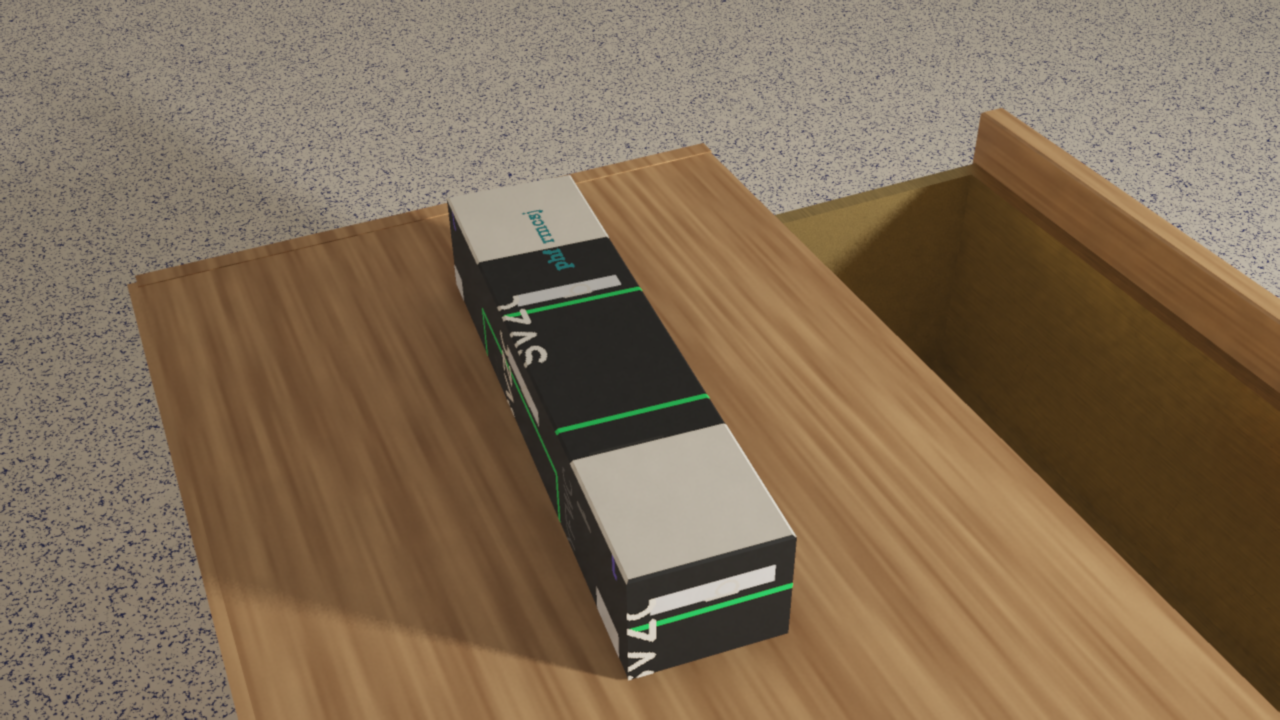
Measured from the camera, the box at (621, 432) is 36 cm away.
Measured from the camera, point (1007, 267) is 60 cm away.
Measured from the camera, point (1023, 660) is 34 cm away.
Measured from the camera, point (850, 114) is 123 cm away.
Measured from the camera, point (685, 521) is 33 cm away.
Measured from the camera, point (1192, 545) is 54 cm away.
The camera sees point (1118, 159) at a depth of 115 cm.
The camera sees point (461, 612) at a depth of 36 cm.
